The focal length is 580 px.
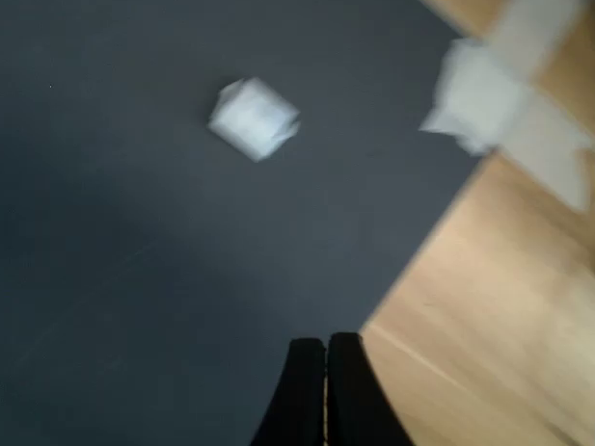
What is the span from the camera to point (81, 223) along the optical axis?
0.243 metres

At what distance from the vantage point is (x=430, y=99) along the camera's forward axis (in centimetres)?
26.9

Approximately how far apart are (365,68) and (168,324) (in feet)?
0.467

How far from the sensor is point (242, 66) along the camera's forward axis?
247 mm

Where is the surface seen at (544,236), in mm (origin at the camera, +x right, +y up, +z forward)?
(124, -7, 295)

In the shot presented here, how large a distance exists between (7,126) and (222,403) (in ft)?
0.491

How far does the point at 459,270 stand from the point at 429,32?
11.3 centimetres

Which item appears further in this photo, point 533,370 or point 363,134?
point 533,370

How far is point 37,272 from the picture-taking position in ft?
0.796

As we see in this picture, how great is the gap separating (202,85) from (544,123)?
163 mm

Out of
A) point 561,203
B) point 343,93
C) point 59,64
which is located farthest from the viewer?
point 561,203

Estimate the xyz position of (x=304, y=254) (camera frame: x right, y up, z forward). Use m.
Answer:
(0.003, -0.015, 0.267)

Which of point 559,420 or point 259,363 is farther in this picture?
point 559,420

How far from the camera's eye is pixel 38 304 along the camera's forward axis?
0.804ft

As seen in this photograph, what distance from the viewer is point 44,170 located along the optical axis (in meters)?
0.237

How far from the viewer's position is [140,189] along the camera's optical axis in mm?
246

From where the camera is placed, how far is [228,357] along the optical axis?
0.268 m
